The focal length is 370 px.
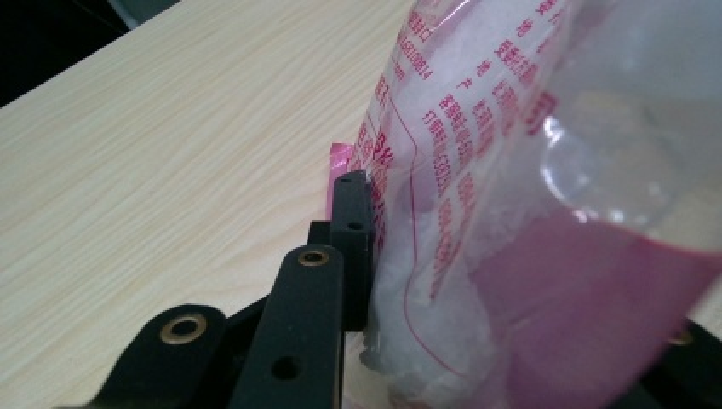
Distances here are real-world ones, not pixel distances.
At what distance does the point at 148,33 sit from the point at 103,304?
0.302m

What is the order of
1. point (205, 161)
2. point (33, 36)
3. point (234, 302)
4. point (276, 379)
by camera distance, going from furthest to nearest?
point (33, 36)
point (205, 161)
point (234, 302)
point (276, 379)

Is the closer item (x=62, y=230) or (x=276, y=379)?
(x=276, y=379)

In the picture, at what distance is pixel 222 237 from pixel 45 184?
0.551ft

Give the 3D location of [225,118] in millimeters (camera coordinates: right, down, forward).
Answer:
(-92, -59, 251)

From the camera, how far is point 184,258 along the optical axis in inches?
7.47

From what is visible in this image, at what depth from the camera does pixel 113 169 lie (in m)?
0.249

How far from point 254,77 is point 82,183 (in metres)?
0.138

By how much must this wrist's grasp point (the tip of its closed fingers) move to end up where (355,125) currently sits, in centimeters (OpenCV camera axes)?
(-0.8, -4.2, 10.8)

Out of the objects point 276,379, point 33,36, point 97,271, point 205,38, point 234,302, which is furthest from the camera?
point 33,36

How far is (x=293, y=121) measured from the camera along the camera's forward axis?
0.759ft

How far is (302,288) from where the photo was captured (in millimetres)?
69

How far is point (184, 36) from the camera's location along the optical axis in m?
0.344

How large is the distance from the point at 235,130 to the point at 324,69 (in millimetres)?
74

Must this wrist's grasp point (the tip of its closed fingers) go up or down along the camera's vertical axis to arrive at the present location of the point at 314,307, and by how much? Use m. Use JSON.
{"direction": "down", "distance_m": 0.022}

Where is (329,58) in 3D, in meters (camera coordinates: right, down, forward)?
(-0.023, -0.104, 0.263)

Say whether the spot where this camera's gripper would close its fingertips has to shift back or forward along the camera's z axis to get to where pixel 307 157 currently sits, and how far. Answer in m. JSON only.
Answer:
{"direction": "forward", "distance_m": 0.103}

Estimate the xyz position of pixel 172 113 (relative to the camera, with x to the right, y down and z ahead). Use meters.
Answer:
(-0.139, -0.067, 0.271)

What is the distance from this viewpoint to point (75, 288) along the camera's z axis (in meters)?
0.196

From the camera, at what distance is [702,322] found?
0.106 metres

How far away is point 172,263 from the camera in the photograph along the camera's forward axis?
0.190 m

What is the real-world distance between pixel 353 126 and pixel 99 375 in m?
0.173

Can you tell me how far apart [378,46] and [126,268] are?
0.683 feet

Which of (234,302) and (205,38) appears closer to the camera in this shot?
(234,302)

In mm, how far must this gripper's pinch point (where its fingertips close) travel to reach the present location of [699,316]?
102

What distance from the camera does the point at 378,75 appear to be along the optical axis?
9.33 inches

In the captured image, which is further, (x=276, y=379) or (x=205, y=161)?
(x=205, y=161)
